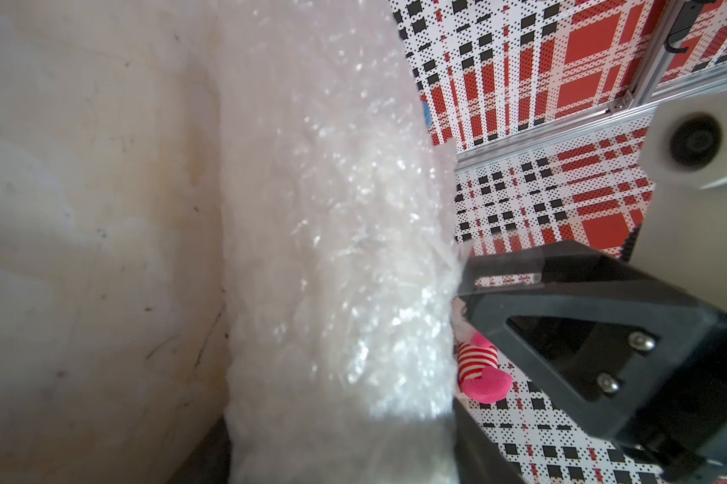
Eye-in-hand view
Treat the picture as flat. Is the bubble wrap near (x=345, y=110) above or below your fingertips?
Above.
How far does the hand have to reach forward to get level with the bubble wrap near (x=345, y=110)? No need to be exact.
Approximately 0.01 metres.
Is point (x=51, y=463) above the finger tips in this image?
No.
